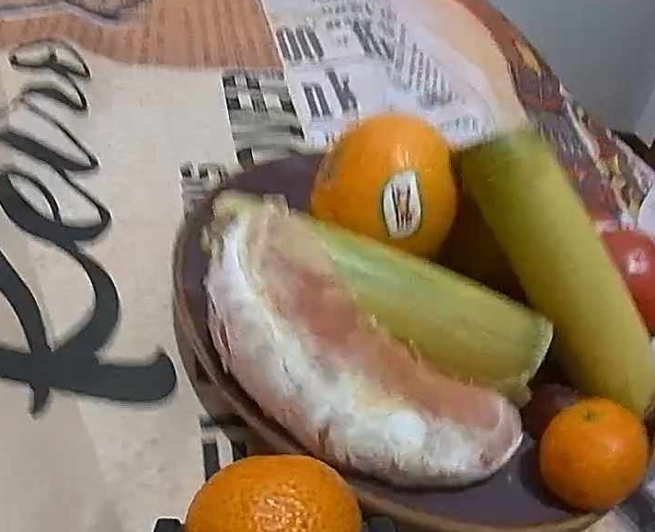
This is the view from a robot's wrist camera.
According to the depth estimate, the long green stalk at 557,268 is 17.5 centimeters from the camera.
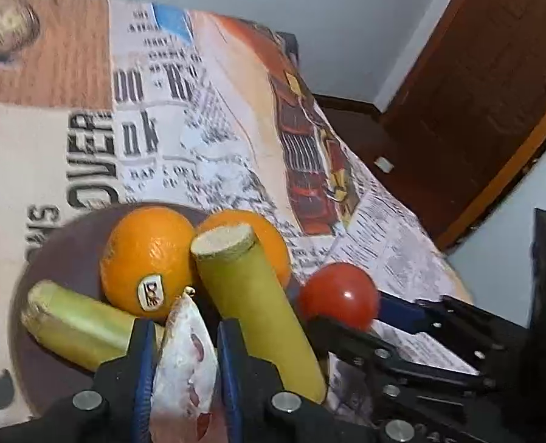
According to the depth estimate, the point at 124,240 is 17.6 centimeters from the camera.
